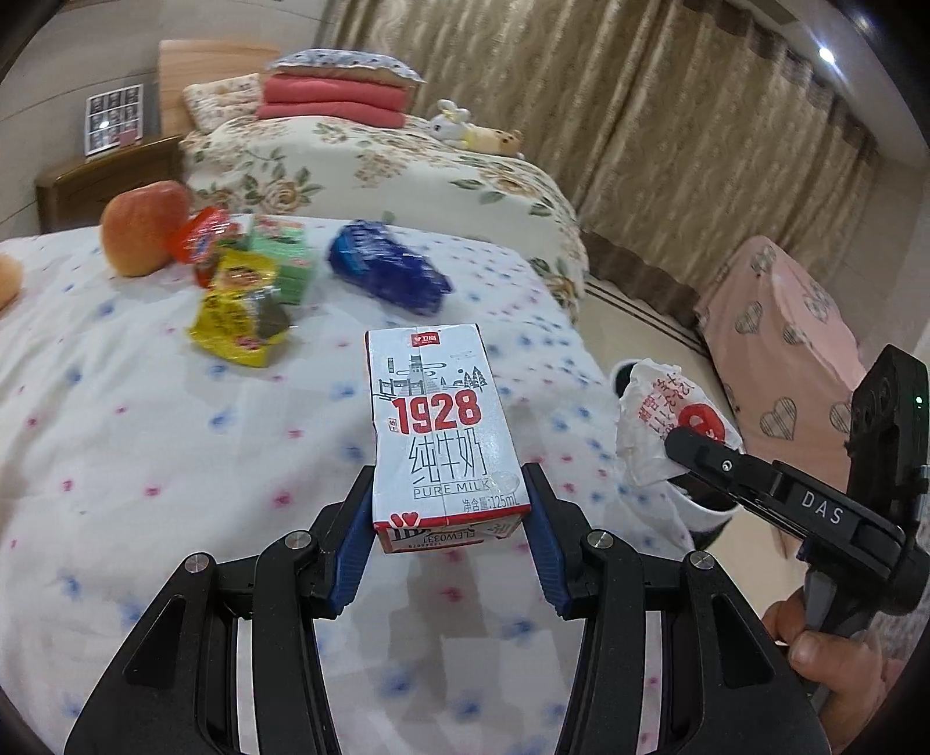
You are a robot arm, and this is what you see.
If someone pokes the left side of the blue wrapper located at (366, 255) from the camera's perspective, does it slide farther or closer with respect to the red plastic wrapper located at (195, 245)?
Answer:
farther
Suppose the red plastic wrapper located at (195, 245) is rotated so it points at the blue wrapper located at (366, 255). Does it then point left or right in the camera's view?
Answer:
right
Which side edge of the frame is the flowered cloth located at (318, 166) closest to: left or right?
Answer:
left
